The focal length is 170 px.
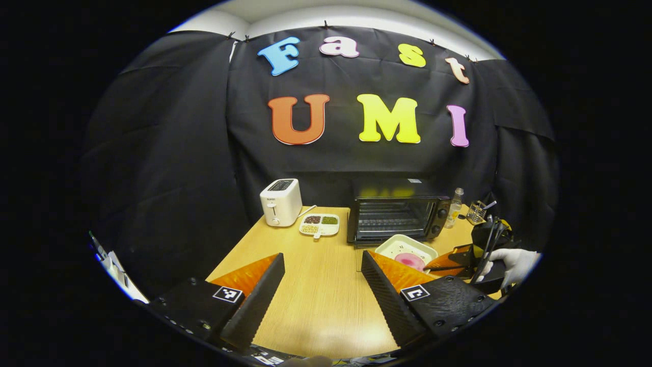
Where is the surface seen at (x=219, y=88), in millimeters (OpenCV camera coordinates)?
(-536, -566, 543)

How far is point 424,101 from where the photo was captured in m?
0.654

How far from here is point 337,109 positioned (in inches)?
28.30

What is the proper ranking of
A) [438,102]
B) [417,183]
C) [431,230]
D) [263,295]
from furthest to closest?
[438,102] > [417,183] > [431,230] > [263,295]

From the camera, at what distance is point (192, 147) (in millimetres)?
514

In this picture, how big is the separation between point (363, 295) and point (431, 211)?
1.146 ft

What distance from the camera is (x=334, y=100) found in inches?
27.77

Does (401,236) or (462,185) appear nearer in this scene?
(401,236)

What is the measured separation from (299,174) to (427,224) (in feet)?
2.043

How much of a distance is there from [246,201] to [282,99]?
2.161 feet

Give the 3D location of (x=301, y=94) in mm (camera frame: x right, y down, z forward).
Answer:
(-119, -533, 694)

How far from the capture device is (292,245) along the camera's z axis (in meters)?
0.510

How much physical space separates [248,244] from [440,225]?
2.193 feet

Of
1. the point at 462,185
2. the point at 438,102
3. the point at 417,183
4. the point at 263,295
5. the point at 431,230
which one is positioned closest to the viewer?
the point at 263,295

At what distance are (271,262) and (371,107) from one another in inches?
32.80

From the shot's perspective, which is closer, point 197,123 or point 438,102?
point 197,123

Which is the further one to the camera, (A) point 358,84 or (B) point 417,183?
(A) point 358,84

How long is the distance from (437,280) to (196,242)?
88.1 centimetres

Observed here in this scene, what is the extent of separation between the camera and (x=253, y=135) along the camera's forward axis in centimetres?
72.5

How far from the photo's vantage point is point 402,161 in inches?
29.77

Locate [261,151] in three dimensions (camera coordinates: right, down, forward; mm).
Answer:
(-323, -207, 756)

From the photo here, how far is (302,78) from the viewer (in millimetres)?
662

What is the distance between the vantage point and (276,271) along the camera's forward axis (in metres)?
0.118
